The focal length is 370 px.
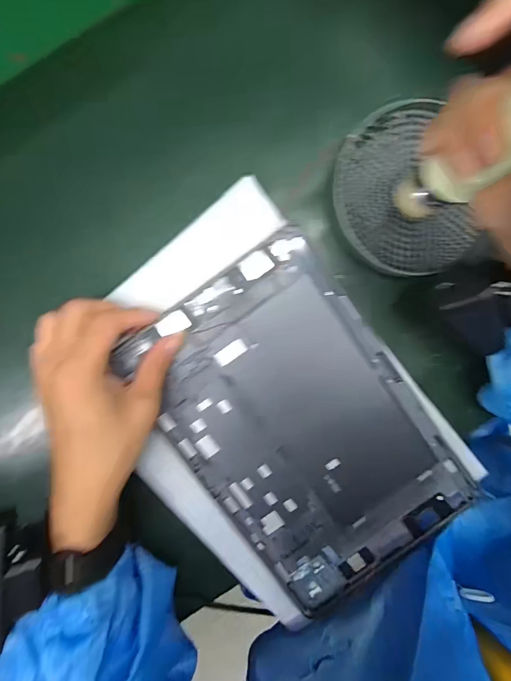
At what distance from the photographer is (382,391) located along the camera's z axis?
27.9 centimetres

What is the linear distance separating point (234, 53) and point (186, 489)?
324 mm

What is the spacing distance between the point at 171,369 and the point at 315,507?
15.2cm

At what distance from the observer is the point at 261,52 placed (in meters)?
0.277

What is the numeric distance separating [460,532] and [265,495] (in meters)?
0.173

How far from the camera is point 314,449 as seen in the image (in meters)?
0.283

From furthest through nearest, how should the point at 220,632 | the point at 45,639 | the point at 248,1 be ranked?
the point at 220,632, the point at 248,1, the point at 45,639

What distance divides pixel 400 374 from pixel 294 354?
0.264ft

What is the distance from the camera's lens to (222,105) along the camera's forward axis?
0.286m

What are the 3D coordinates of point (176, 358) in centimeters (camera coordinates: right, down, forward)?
(-5.6, 1.3, 26.5)

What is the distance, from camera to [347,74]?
0.280 metres

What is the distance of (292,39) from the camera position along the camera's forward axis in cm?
27.5

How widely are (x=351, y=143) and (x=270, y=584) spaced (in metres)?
0.329

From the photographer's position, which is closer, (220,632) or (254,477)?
(254,477)

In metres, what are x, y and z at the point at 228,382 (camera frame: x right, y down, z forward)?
(-0.020, 0.031, 0.276)

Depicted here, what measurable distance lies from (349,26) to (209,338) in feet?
0.806

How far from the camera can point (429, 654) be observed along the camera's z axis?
0.193 m

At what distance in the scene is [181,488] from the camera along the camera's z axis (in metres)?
0.278

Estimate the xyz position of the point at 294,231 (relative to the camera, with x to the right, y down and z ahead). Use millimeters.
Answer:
(28, -77, 265)

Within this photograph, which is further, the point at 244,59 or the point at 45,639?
the point at 244,59

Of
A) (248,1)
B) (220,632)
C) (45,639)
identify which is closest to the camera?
(45,639)

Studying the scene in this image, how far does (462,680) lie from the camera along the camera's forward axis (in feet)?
0.587
